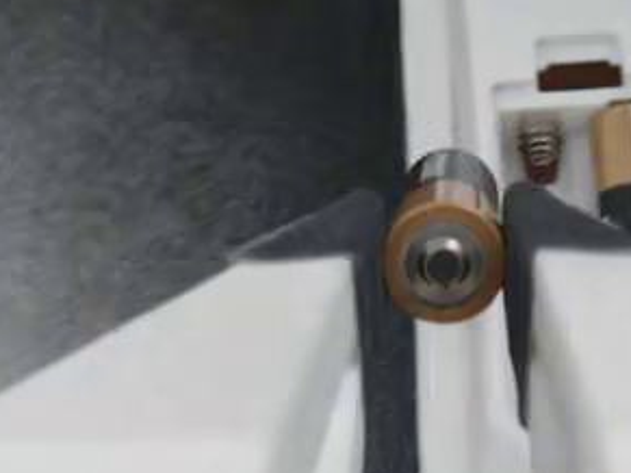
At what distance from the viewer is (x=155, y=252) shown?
0.267 meters

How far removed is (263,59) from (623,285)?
198mm

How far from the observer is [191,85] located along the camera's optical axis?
0.921 feet

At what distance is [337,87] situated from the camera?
27.6cm

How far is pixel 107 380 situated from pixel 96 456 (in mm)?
11

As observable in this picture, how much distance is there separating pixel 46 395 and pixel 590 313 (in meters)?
0.033

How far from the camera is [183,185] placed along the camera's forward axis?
272 mm

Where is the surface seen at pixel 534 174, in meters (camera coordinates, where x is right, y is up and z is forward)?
(0.040, 0.011, 0.250)

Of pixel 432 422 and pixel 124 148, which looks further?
pixel 124 148

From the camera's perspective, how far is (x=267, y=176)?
270 mm

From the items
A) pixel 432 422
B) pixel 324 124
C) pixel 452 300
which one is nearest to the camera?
pixel 452 300

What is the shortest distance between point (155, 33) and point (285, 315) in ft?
0.673

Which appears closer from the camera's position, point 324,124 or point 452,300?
point 452,300

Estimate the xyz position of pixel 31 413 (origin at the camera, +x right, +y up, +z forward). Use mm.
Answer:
(-15, -9, 75)

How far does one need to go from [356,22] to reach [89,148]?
59 mm

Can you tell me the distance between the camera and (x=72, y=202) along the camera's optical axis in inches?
10.78

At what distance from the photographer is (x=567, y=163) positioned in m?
0.250

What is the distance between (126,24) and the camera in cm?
28.8

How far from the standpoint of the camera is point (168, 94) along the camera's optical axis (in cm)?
28.0

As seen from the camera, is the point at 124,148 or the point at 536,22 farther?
the point at 124,148

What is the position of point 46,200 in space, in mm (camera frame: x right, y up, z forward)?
(-52, 7, 275)

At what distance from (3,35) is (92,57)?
0.066 feet

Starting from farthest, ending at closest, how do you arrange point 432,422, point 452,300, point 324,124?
point 324,124
point 432,422
point 452,300
